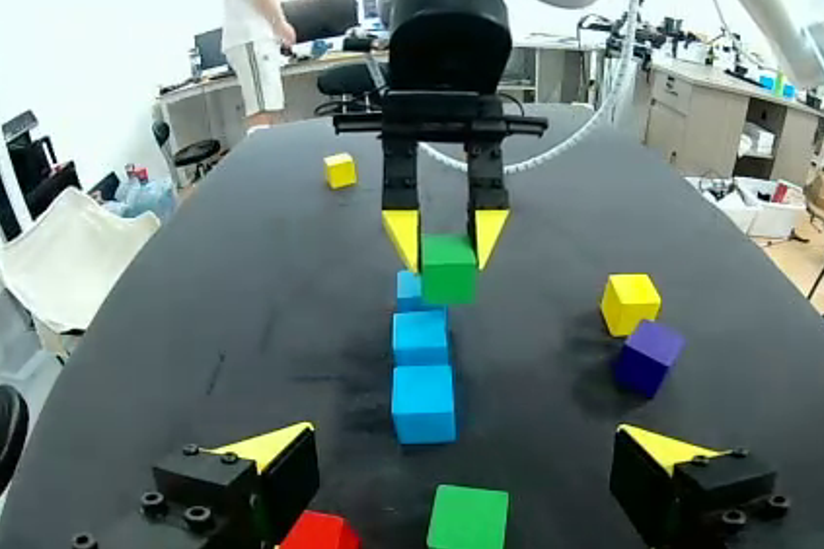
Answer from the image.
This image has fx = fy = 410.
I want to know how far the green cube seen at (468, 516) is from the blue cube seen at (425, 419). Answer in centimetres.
5.8
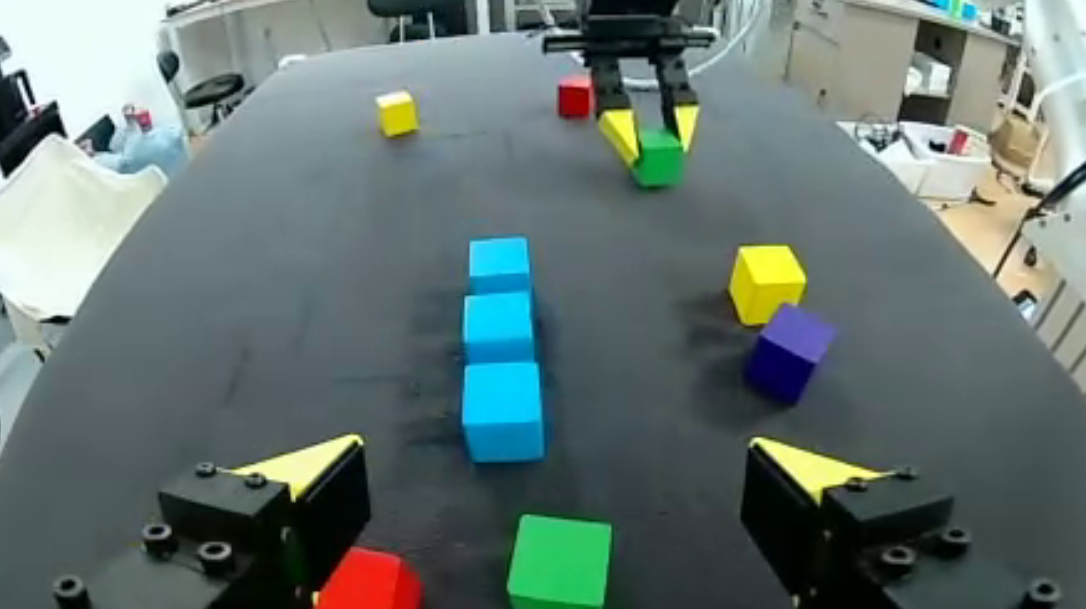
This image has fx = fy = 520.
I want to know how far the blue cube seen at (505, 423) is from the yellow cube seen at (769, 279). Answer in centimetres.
15.1
